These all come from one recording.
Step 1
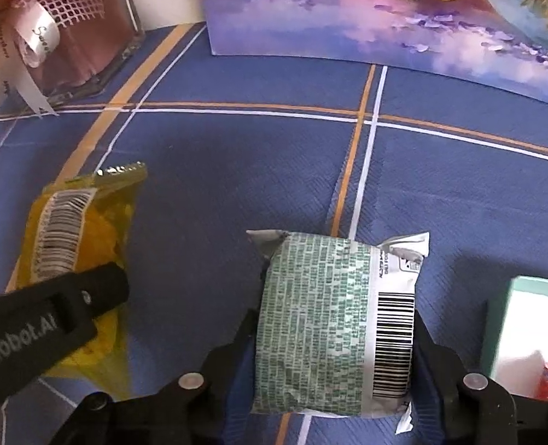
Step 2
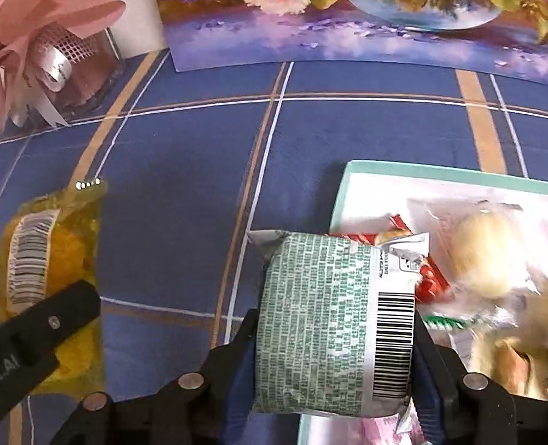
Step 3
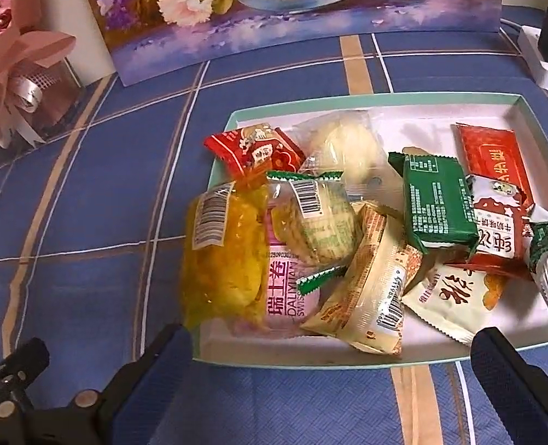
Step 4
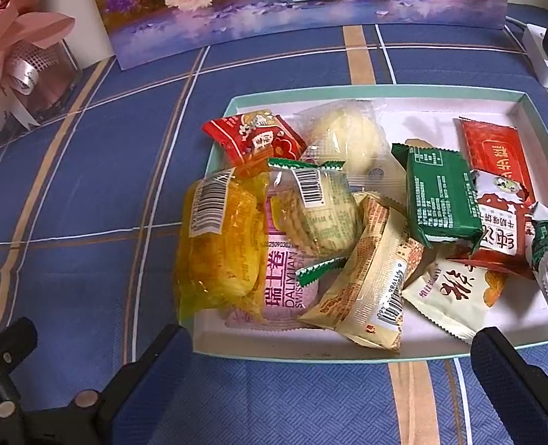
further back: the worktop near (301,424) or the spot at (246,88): The spot at (246,88)
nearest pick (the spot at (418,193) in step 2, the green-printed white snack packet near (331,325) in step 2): The green-printed white snack packet near (331,325) in step 2
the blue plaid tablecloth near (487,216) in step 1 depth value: 0.163 metres
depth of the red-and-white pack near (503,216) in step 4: 0.178 metres
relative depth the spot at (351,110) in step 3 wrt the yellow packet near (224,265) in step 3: 0.109 metres
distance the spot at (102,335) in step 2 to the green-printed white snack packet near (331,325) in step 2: 0.233 metres
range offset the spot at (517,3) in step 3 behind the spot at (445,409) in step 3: 0.210 metres
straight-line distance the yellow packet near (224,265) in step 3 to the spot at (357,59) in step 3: 0.314 metres
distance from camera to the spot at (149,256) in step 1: 0.191 metres
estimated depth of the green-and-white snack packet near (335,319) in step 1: 0.095 metres
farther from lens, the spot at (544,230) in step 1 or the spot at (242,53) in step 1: The spot at (242,53) in step 1
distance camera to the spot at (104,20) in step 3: 0.403 metres
